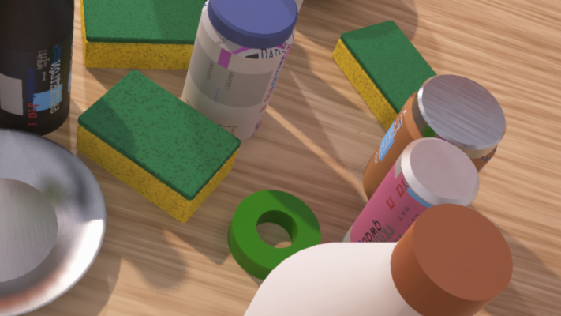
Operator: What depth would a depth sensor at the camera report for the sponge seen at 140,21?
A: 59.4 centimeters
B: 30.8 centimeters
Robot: A
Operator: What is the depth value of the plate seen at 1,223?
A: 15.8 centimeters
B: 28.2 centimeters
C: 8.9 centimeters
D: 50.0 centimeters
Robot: D
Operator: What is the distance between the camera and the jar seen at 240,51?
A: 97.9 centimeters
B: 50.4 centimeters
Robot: B
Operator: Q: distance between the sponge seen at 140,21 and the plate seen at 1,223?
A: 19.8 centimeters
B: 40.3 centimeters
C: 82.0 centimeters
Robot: A
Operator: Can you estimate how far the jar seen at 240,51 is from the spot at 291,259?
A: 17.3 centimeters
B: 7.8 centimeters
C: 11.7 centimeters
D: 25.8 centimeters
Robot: D
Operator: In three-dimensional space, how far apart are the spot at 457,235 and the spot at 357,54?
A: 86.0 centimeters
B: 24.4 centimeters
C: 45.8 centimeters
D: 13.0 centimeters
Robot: C
